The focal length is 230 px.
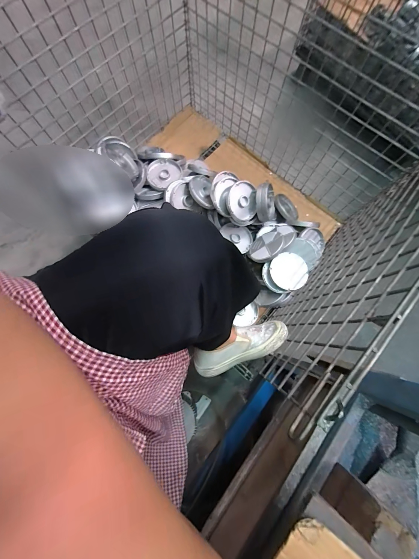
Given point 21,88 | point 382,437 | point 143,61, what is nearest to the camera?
point 382,437

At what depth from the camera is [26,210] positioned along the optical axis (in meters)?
1.25

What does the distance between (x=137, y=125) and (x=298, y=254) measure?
0.88 metres

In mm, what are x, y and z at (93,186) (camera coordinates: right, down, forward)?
(-670, -538, 1332)

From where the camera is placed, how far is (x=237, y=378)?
1.04 meters

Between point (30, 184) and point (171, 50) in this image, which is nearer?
point (171, 50)

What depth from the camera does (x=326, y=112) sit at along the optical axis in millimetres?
752

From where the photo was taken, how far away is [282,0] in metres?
0.59

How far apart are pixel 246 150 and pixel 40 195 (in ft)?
3.69

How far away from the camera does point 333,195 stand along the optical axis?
98.6 centimetres

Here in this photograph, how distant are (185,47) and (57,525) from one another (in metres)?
1.34

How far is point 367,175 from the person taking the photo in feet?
2.67

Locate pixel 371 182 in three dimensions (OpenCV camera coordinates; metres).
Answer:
(0.594, -0.355, 0.824)

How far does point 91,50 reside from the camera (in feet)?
2.21

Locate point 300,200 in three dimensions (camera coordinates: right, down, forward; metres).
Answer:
(0.443, -0.382, 1.095)

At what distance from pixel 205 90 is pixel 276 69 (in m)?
0.41

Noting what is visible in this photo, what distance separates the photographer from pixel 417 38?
0.94 metres

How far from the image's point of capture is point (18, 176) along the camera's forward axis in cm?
120.4

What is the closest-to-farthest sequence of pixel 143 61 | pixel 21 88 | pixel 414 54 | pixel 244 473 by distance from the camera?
pixel 244 473 < pixel 21 88 < pixel 143 61 < pixel 414 54

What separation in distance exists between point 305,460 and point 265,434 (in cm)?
15.2

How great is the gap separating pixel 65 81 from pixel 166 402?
0.93 m

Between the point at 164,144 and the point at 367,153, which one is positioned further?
the point at 164,144

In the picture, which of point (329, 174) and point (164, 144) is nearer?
point (329, 174)
